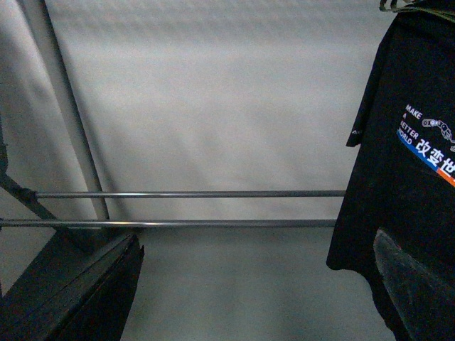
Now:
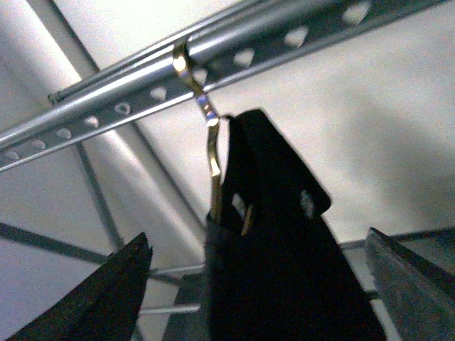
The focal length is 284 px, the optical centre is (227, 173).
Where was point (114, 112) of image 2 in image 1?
out of view
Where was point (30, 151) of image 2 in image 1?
out of view
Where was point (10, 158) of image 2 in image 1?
out of view
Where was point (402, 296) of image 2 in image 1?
on the gripper
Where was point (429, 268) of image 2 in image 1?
on the gripper
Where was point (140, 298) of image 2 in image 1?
on the gripper
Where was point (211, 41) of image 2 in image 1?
out of view
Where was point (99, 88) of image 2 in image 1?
out of view
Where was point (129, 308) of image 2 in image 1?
on the gripper
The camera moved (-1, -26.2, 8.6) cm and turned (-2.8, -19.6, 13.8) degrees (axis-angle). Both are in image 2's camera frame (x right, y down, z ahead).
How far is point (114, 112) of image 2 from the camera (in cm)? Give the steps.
Same point in image 1: out of view, so can't triangulate
Depth by eye ≈ 33.3 cm
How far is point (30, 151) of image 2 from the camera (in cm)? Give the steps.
Same point in image 1: out of view, so can't triangulate
Depth by eye ≈ 38.3 cm
